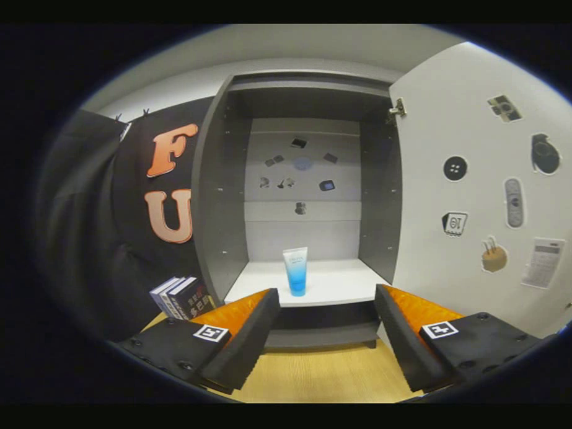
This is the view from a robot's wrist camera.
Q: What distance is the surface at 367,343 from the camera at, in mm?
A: 429 millimeters
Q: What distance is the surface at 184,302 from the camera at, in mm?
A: 475 millimeters
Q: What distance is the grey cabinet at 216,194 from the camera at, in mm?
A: 386 millimeters
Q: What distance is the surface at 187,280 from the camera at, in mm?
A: 557 millimeters
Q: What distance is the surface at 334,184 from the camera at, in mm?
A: 635 millimeters
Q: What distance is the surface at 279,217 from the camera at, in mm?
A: 643 millimeters
